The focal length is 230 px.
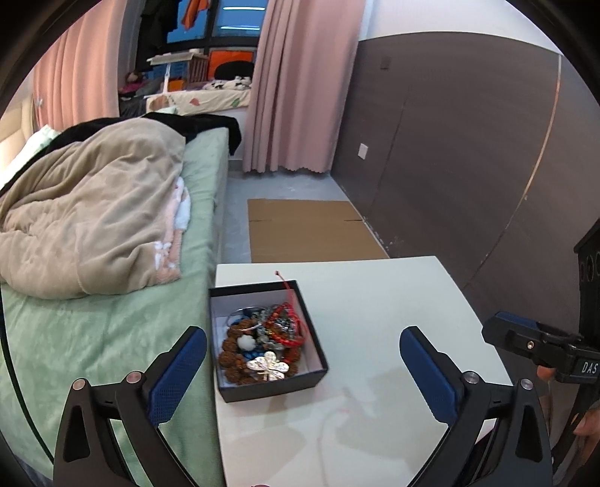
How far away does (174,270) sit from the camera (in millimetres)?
309

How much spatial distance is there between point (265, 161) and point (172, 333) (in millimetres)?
1512

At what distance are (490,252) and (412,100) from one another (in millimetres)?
784

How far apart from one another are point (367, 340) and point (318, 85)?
5.260 feet

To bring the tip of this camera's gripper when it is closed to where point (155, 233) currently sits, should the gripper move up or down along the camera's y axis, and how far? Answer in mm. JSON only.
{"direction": "up", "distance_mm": 80}

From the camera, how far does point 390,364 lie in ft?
0.877

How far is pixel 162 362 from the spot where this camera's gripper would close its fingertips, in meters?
0.080

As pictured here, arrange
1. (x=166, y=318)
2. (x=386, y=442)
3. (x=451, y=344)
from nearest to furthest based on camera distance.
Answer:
1. (x=386, y=442)
2. (x=166, y=318)
3. (x=451, y=344)

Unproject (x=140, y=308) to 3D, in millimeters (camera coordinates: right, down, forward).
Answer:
(-228, 68, 264)

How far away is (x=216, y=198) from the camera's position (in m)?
0.581

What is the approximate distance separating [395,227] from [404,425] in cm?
101.6

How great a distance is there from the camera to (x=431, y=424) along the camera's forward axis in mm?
202

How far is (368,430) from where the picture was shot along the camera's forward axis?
0.200 meters

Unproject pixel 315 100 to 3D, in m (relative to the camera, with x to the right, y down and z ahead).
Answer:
(0.094, -1.101, 1.312)

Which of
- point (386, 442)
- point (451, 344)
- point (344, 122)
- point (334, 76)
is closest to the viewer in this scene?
point (386, 442)

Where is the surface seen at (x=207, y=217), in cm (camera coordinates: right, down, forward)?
(-20.4, -9.2, 46.3)

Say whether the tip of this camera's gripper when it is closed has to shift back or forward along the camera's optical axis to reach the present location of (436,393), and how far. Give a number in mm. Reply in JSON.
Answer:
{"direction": "back", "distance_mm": 66}

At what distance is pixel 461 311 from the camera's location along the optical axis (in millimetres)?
344

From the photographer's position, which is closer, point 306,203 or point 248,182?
point 306,203

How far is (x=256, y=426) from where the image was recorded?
19.0cm

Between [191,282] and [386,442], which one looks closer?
[386,442]

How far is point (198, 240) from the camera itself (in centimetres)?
40.0

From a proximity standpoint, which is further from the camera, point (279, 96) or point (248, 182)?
point (248, 182)

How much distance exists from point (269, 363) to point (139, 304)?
0.210 metres

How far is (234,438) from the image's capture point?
0.574 feet

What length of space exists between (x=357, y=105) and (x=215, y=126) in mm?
957

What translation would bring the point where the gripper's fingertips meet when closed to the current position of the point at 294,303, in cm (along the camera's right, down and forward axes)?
(-0.9, 1.7, 14.5)
